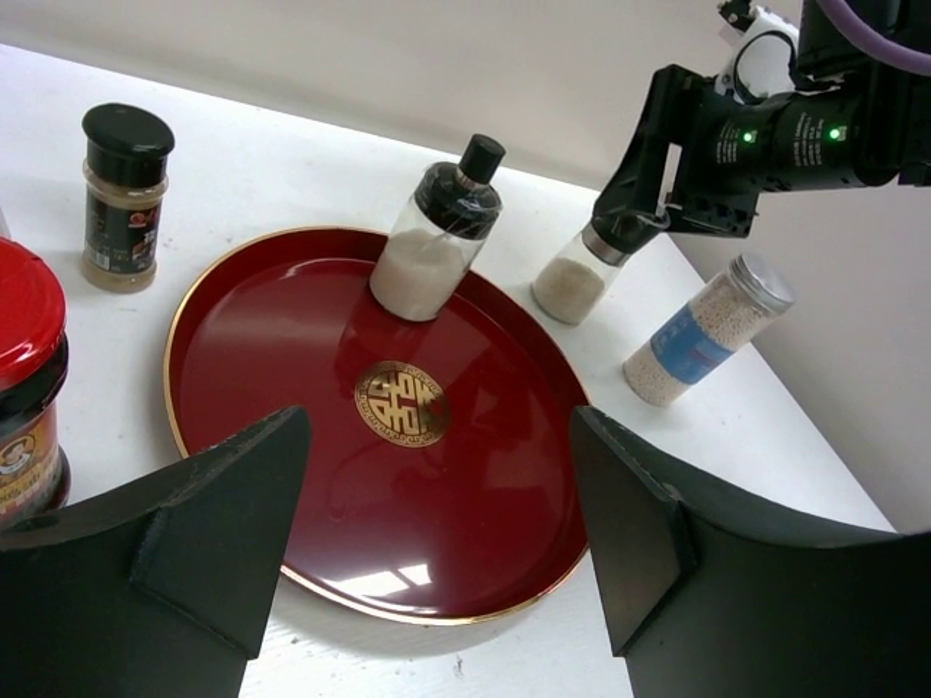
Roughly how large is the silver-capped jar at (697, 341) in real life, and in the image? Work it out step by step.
Real span ~ 15.6 cm
Endpoints: (639, 396), (774, 271)
Span in the image = sqrt((774 - 639)**2 + (396 - 271)**2) = 184 px
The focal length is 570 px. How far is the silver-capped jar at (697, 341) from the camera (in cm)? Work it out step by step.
Distance from the camera = focal length * real span / span in the image = 570 * 15.6 / 184 = 48.3 cm
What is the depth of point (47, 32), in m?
0.483
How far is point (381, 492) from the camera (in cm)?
33.8
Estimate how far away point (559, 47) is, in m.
0.637
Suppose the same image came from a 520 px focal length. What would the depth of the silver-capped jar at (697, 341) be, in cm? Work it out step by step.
Distance from the camera = focal length * real span / span in the image = 520 * 15.6 / 184 = 44.1 cm
